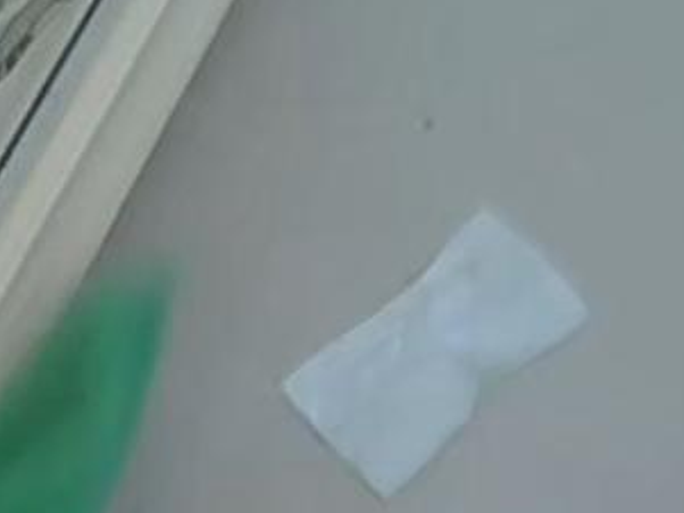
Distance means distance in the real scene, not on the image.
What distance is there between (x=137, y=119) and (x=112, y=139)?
0.054 ft

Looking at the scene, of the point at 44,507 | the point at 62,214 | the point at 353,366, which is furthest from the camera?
the point at 353,366

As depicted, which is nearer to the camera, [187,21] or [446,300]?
[187,21]

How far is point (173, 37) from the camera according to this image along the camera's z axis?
51.0 cm

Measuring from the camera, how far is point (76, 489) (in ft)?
1.419

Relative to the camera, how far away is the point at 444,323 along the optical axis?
0.563 meters

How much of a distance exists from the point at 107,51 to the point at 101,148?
36mm

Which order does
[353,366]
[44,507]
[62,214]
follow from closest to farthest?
[44,507] < [62,214] < [353,366]

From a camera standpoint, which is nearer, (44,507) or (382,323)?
(44,507)

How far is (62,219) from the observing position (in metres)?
0.475

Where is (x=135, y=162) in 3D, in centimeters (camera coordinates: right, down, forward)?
(-7.9, -3.6, 50.6)

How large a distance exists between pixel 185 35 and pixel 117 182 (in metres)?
0.065

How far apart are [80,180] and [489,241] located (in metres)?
0.187

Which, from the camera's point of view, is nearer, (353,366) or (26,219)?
(26,219)

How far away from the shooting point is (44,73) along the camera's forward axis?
443 mm

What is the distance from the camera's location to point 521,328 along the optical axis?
56.6 centimetres

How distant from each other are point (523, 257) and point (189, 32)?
172mm

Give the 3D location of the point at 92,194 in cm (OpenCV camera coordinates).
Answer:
(-9.2, -2.3, 48.9)

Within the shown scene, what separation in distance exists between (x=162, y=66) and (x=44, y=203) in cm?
7.8

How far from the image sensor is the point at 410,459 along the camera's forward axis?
541 millimetres

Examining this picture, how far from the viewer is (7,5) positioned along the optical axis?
359 mm

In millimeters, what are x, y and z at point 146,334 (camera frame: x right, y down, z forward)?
(-66, 26, 447)

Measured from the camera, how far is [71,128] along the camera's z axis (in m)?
0.472
